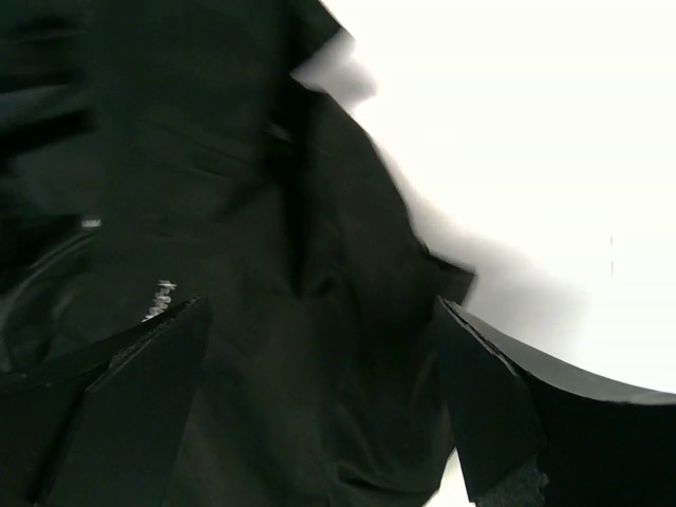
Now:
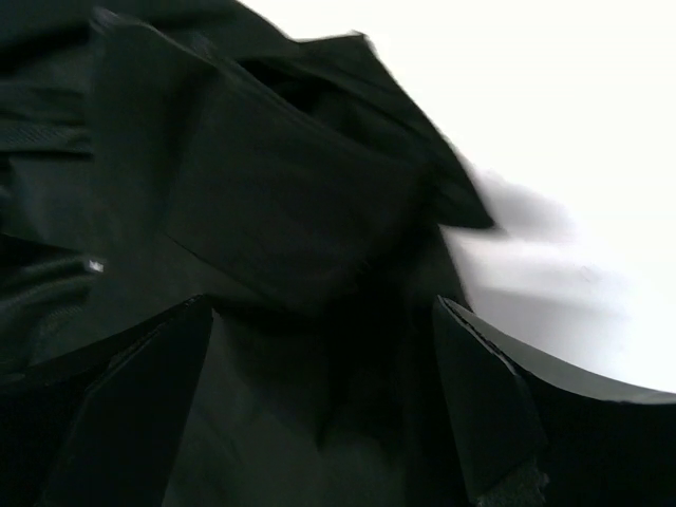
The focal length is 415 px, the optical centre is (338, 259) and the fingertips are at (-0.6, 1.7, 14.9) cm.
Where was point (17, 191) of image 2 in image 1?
[19, 179]
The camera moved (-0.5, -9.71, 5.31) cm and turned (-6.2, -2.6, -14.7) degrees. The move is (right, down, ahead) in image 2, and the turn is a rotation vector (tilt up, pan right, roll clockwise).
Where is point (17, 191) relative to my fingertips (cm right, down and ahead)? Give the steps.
In image 1: (19, 179)
Lens distortion: small
Without the rotation = (19, 179) rotated by (6.2, 2.6, 14.7) degrees = (73, 58)
Parallax in y = 58 - 191 = -133 px
Pixels from centre = 58 - 259 = -201 px
Depth = (focal length * move down - pixels from centre * move ahead) / parallax = (415 * (-9.71) - (-201) * 5.31) / (-133) = (-4029.65 - (-1067.31)) / (-133) = -2962.34 / (-133) = 22.3 cm
Right of the camera: about -17.5 cm
Down from the camera: about -3.7 cm
Offset = (right, down, depth) - fingertips = (-17.5, -3.7, 22.3) - (-0.6, 1.7, 14.9) = (-16.9, -5.4, 7.4) cm
Would the fingertips close on that exact spot? no
